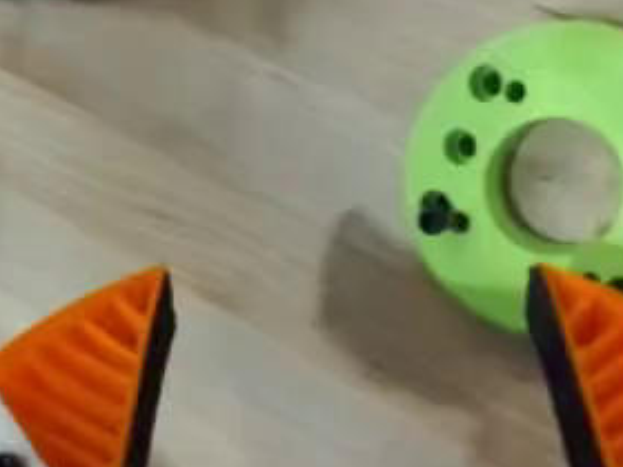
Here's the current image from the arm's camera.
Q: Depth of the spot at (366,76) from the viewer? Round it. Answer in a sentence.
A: From the look of it, the spot at (366,76) is 0.27m from the camera.
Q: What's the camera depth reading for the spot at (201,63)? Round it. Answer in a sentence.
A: The estimated depth of the spot at (201,63) from the camera is 0.29m.
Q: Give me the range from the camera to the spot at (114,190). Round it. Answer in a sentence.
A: From the viewpoint of this photo, the spot at (114,190) is 0.32m away.
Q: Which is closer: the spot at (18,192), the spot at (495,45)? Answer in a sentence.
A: Of the spot at (18,192) and the spot at (495,45), the camera is closer to the spot at (495,45).
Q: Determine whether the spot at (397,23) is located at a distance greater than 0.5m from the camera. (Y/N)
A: N
